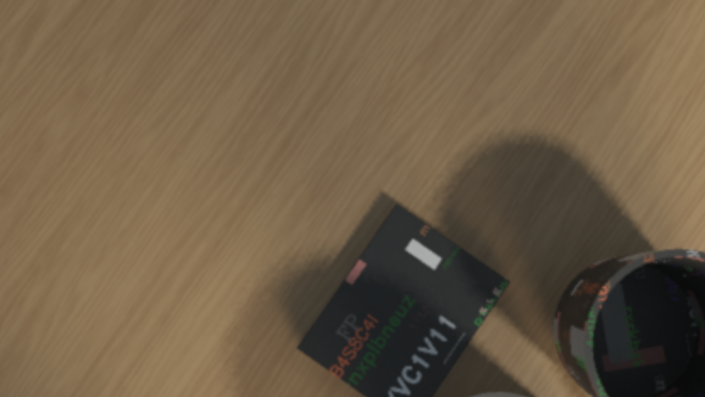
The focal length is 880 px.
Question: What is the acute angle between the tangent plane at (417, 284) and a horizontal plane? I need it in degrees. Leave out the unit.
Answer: 0

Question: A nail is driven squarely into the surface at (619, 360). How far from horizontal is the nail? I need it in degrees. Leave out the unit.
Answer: 90

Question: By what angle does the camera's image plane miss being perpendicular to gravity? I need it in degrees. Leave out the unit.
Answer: 7

